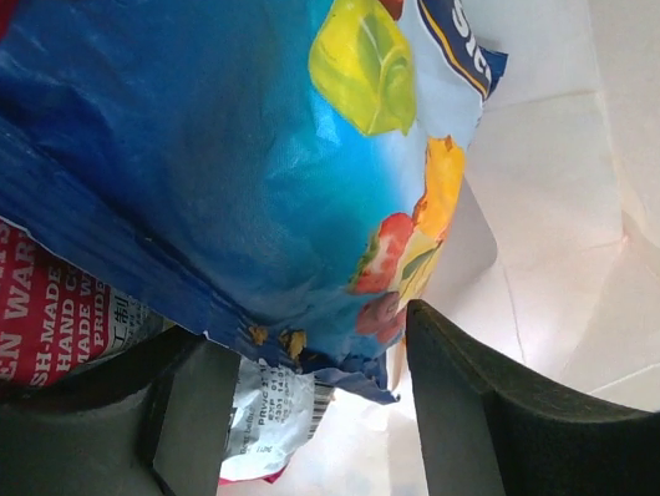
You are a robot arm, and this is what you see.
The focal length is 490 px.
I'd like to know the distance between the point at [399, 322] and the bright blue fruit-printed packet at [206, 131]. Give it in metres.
0.11 m
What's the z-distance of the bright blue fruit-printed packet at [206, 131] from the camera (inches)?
3 in
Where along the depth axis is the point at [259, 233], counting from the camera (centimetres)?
11 cm
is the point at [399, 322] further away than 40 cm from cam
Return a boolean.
False
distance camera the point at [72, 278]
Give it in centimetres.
9 cm
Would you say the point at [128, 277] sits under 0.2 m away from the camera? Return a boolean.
True
